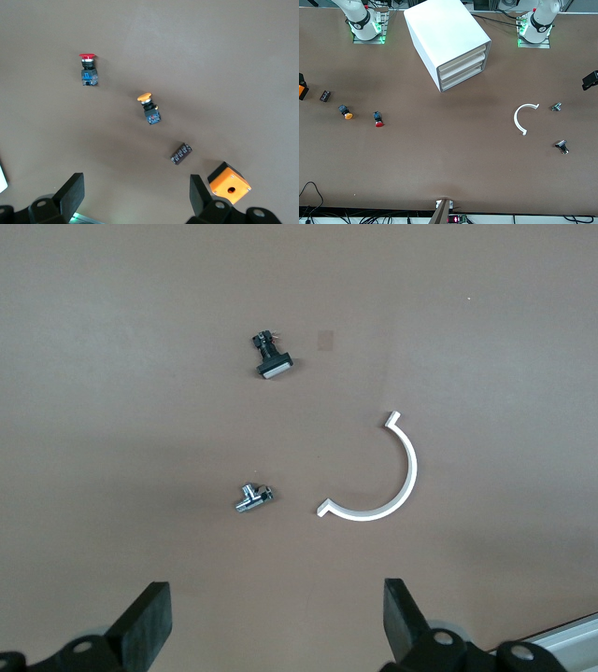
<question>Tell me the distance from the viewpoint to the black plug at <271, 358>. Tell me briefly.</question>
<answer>The black plug at <271, 358> sits about 20.3 in away.</answer>
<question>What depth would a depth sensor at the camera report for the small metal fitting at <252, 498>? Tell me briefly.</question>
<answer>Its depth is about 21.6 in.</answer>
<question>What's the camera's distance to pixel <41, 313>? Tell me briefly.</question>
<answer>21.3 in.</answer>
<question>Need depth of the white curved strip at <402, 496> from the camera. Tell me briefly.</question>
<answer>Somewhere near 21.4 in.</answer>
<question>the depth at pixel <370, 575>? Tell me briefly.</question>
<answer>Around 22.7 in.</answer>
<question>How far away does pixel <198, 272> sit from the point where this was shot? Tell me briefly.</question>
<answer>It's 20.7 in away.</answer>
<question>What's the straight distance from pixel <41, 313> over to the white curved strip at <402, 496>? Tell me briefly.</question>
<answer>Somewhere around 24.0 in.</answer>
